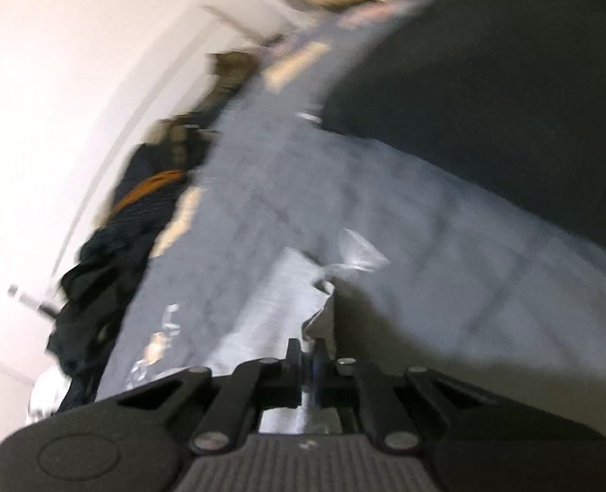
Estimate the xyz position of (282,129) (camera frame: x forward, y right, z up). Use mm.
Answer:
(513, -33, 192)

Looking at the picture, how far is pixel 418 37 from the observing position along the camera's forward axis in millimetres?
205

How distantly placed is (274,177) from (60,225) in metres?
1.699

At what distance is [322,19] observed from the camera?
1245 millimetres

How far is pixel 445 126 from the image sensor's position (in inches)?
6.88

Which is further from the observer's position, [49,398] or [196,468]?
[49,398]

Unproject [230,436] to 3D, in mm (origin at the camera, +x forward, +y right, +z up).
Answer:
(54, -14, -36)

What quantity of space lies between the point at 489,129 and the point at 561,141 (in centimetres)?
4.5

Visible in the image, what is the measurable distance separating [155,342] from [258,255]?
281 millimetres

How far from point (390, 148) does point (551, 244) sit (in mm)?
177

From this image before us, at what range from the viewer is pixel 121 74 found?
51.66 inches

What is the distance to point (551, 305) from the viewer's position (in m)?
0.119

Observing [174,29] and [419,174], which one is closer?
[419,174]

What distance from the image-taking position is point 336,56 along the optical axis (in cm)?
54.5

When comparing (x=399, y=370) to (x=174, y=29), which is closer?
(x=399, y=370)

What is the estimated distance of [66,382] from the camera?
3.204ft

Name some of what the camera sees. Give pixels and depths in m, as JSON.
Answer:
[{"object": "grey T-shirt", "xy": [276, 291], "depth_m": 0.277}]

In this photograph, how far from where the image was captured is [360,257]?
9.26 inches
